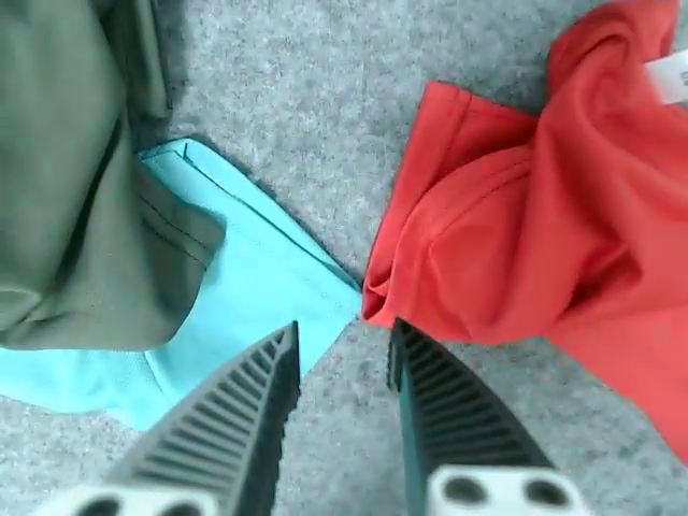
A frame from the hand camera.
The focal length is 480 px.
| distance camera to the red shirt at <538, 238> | 7 in. |
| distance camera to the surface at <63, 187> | 7 in. |
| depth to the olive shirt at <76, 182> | 7 in. |
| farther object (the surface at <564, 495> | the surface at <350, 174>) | The surface at <350, 174>. |
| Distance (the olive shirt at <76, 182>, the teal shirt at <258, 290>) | 3 in. |
